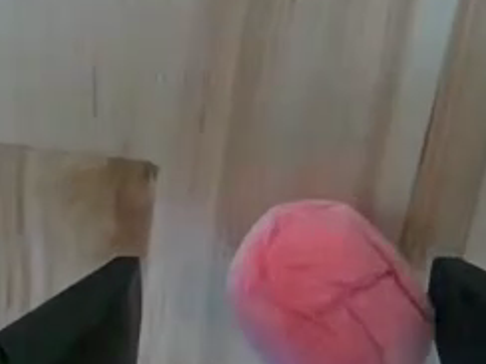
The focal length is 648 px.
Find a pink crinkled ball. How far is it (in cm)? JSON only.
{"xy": [329, 305], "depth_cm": 9.4}
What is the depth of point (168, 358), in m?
0.123
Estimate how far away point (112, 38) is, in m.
0.102
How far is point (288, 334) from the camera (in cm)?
9.5
